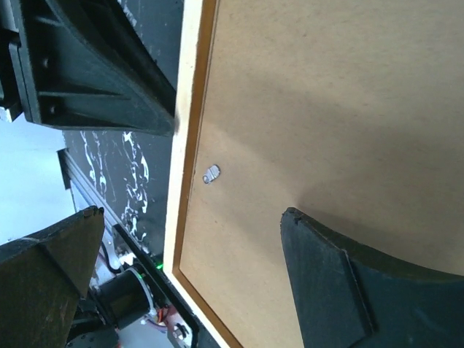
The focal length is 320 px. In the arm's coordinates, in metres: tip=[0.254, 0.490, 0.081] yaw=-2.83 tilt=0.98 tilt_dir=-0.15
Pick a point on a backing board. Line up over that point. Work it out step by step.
Backing board: pixel (371, 107)
Where the gripper would land: (261, 182)
Error right in the picture ≈ 0.048 m
Error up in the picture ≈ 0.053 m
Picture right, in the arm's axes = (cos(yaw), sin(yaw)) = (cos(-2.83), sin(-2.83)) = (-0.952, -0.307)
Picture up, in the arm's axes = (-sin(yaw), cos(yaw)) = (0.307, -0.952)
Move = error right × picture right + error up × picture up = 0.048 × (-0.952, -0.307) + 0.053 × (0.307, -0.952) = (-0.029, -0.065) m
Target = tip + move = (0.254, 0.490) + (-0.029, -0.065) = (0.225, 0.425) m
Length of the move = √((-0.029)² + (-0.065)²) = 0.071 m
Lined up to begin with (within 0.02 m)? 0.071 ≥ 0.02, so no
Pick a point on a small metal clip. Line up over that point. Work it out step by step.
Small metal clip: pixel (211, 174)
Where the gripper would land: (261, 182)
Error right in the picture ≈ -0.041 m
Error up in the picture ≈ -0.011 m, after correcting for the viewing angle (in raw pixels, the point is above the landing spot)
Picture right, in the arm's axes = (cos(yaw), sin(yaw)) = (cos(-2.83), sin(-2.83)) = (-0.952, -0.307)
Picture up, in the arm's axes = (-sin(yaw), cos(yaw)) = (0.307, -0.952)
Move = error right × picture right + error up × picture up = -0.041 × (-0.952, -0.307) + (-0.011) × (0.307, -0.952) = (0.036, 0.023) m
Target = tip + move = (0.254, 0.490) + (0.036, 0.023) = (0.290, 0.513) m
Length of the move = √(0.036² + 0.023²) = 0.043 m
Lined up to begin with (within 0.02 m)? 0.043 ≥ 0.02, so no
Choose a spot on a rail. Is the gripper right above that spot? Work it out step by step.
Rail: pixel (182, 184)
Where the gripper would land: (261, 182)
Error right in the picture ≈ -0.066 m
Error up in the picture ≈ -0.027 m
Picture right, in the arm's axes = (cos(yaw), sin(yaw)) = (cos(-2.83), sin(-2.83)) = (-0.952, -0.307)
Picture up, in the arm's axes = (-sin(yaw), cos(yaw)) = (0.307, -0.952)
Move = error right × picture right + error up × picture up = -0.066 × (-0.952, -0.307) + (-0.027) × (0.307, -0.952) = (0.055, 0.046) m
Target = tip + move = (0.254, 0.490) + (0.055, 0.046) = (0.309, 0.536) m
Length of the move = √(0.055² + 0.046²) = 0.072 m
Lined up (within 0.02 m)? 0.072 ≥ 0.02, so no
